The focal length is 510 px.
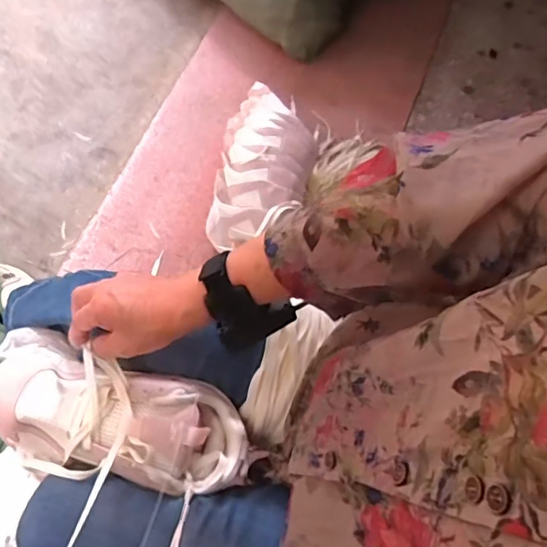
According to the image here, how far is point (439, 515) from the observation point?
10.61 inches

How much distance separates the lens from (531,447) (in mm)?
222

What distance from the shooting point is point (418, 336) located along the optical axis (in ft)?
0.996

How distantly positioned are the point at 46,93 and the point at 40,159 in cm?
16.8

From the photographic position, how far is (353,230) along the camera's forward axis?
1.127 ft

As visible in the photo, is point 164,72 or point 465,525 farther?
point 164,72

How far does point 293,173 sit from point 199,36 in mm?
501

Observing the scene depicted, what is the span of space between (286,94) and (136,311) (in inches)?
34.26

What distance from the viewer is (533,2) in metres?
1.380

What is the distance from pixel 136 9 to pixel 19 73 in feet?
1.101

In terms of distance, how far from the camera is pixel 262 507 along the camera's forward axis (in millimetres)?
471

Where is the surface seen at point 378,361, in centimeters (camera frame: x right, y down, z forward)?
(6.6, 5.6, 34.4)

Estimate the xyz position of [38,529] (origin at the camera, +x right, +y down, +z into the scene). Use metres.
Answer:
(-0.197, 0.212, 0.424)

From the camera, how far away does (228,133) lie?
1.005 metres

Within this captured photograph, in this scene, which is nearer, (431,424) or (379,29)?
(431,424)

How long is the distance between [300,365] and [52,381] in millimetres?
229

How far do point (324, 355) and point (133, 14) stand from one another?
1064 millimetres

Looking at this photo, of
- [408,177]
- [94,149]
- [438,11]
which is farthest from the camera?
[438,11]

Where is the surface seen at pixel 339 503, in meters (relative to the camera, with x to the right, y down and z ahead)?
(0.045, 0.161, 0.380)

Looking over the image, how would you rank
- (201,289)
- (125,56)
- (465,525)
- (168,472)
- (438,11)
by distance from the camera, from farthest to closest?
(438,11) > (125,56) > (168,472) > (201,289) > (465,525)

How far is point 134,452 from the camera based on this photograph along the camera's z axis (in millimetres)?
431

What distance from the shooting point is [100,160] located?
1.014m

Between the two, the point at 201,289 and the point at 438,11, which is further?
the point at 438,11
